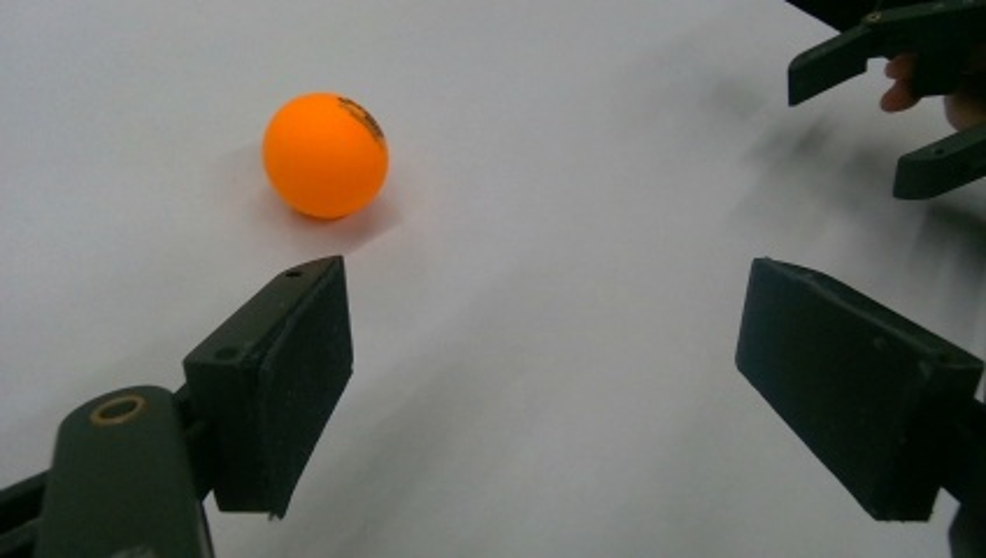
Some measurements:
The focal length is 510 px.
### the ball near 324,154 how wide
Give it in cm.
Close to 3.8 cm.

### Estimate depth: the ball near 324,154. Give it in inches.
Approximately 6.1 in.

